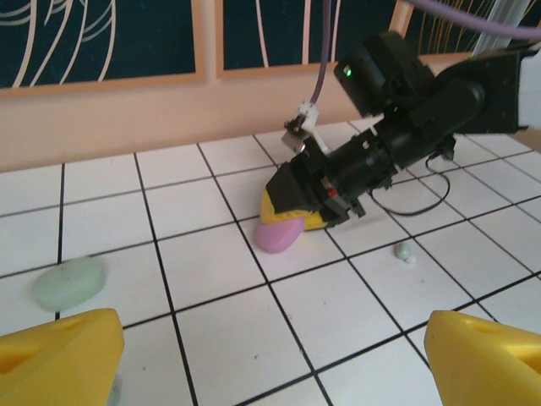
I'd like to know the distance between the closed mint case at x=69, y=281 and the point at x=340, y=35. No need to be exact. Write numbers in words.
fifty-three centimetres
I'd like the distance from the camera to the point at x=303, y=129. No need to be exact. Write numbers in words.
thirty-nine centimetres
The point at x=44, y=88: more than 70 centimetres from the lens or not? (Y/N)
N
Distance of the closed mint case at x=69, y=281 from the lens? No need to be exact. Write numbers in words.
thirty-one centimetres
Can you tell how much farther the camera is from the point at x=117, y=243 than from the point at x=345, y=387? No need to be exact. Write numbers in words.
ten centimetres
How far is the point at x=349, y=267 from where the picture was taken? No need to be exact. Write numbers in words.
thirty-eight centimetres
Checking: how far is the point at x=345, y=387 from the point at x=349, y=267? No need to be exact. Write numbers in words.
thirteen centimetres
Where along the depth axis is the point at x=340, y=35, counting from the camera? No need to be exact. Write numbers in words.
fifty-six centimetres
